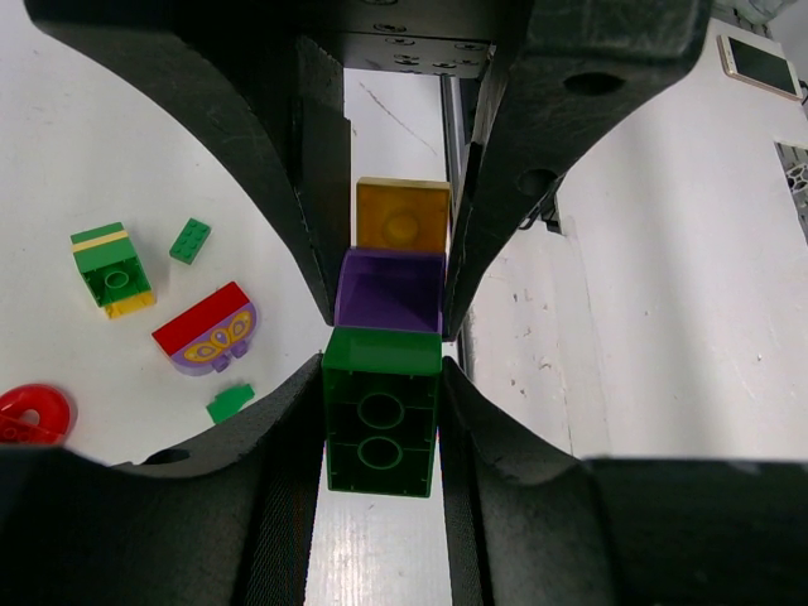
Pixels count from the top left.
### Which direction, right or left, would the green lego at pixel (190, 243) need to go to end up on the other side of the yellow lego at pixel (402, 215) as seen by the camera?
Right

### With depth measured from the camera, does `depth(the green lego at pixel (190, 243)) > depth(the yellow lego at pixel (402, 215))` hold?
Yes

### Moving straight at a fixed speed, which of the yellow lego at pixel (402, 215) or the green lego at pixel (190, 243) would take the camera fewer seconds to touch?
The yellow lego

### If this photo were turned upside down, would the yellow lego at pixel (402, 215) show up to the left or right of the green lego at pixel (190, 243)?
Left

